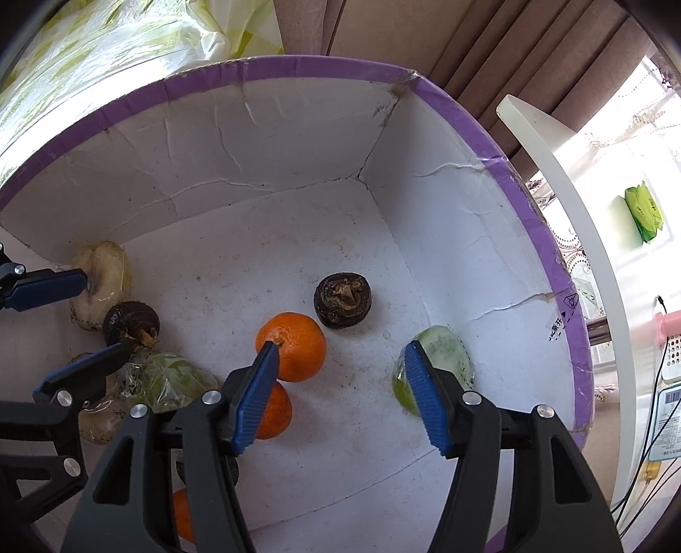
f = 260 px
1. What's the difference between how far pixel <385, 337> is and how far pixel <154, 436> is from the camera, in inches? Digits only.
5.2
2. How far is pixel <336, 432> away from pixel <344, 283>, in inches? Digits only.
4.0
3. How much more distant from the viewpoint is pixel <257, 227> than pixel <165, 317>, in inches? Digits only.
1.4
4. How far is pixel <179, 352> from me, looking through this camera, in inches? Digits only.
5.8
